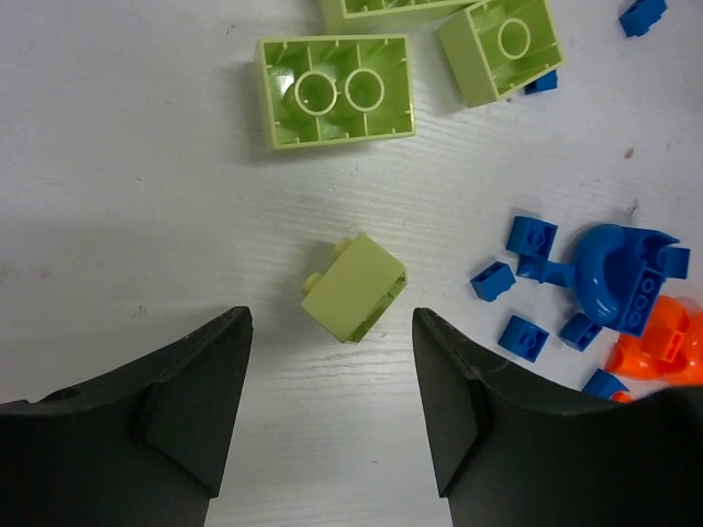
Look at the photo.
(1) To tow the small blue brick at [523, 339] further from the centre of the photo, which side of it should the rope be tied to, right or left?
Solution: Right
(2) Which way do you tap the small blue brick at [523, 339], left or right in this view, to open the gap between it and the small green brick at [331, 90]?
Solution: Right
